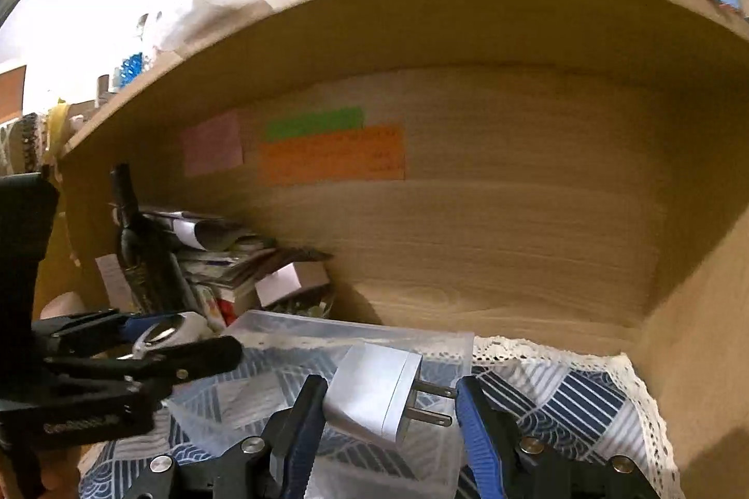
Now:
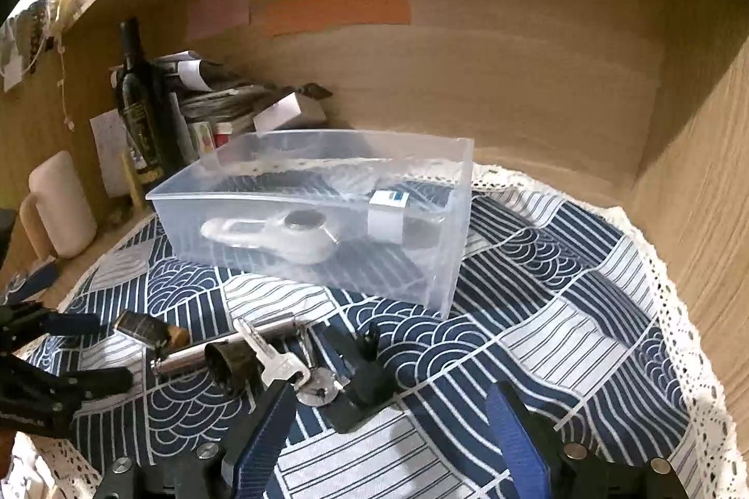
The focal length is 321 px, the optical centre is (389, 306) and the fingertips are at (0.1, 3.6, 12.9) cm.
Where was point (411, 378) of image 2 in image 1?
out of view
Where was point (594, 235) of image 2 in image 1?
[595, 407]
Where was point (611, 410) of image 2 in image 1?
out of view
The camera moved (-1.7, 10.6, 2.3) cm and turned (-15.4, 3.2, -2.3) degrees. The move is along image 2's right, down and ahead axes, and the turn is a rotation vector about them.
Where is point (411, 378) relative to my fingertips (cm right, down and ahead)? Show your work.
Match in image 1: out of view, so can't triangulate
Estimated depth ≈ 17.7 cm
Right of the camera = (x − centre x) × depth / focal length = (411 − 389) × 17.7 / 321 = 1.2 cm
Down from the camera = (y − centre y) × depth / focal length = (378 − 306) × 17.7 / 321 = 4.0 cm
Offset = (right, down, depth) − fingertips = (1.2, 4.0, 17.7) − (0.1, 3.6, 12.9) = (1.1, 0.4, 4.8) cm
Would the fingertips close on that exact spot? no
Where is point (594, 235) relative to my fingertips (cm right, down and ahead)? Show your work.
Match in image 1: (595, 407)
Lens distortion: too large to triangulate
Estimated depth ≈ 26.8 cm
Right of the camera ≈ 20.5 cm
Down from the camera ≈ -7.1 cm
Offset = (right, down, depth) − fingertips = (20.5, -7.1, 26.8) − (0.1, 3.6, 12.9) = (20.4, -10.7, 13.9) cm
Would the fingertips close on that exact spot? no
